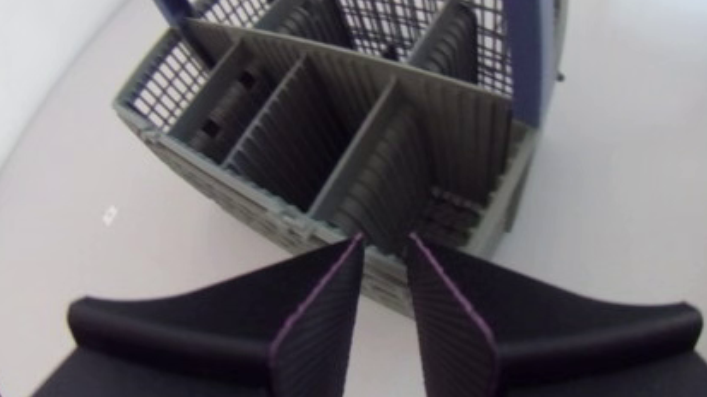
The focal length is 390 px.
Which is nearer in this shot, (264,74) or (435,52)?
(435,52)

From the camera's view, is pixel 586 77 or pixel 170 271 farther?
pixel 170 271

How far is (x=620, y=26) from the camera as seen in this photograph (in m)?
0.259

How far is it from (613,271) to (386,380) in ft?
0.499

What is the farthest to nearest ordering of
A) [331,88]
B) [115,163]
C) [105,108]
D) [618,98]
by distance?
[105,108] > [115,163] > [618,98] > [331,88]

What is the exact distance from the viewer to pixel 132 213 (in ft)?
1.054

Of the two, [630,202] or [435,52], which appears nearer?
[435,52]

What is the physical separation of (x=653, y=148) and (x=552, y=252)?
11.3 centimetres

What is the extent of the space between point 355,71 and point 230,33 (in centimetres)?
8.7

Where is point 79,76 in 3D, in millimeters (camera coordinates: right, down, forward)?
(-438, -176, 479)

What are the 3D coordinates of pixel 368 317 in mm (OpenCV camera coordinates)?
(8, 73, 230)

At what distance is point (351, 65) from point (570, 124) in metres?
0.167

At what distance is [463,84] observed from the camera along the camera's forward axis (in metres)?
0.154

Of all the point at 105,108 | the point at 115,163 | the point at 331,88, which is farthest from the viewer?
the point at 105,108

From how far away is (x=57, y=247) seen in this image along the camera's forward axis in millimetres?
340

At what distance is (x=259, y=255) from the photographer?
26.8cm

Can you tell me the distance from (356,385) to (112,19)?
67.1 cm

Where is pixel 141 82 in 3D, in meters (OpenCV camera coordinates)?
(-0.145, -0.073, 0.226)

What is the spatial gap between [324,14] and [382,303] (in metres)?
0.189

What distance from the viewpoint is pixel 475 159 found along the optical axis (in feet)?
0.633

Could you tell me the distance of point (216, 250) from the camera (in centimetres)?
28.0

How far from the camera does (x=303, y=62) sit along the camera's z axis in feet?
0.626

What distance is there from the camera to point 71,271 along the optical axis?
0.319 meters
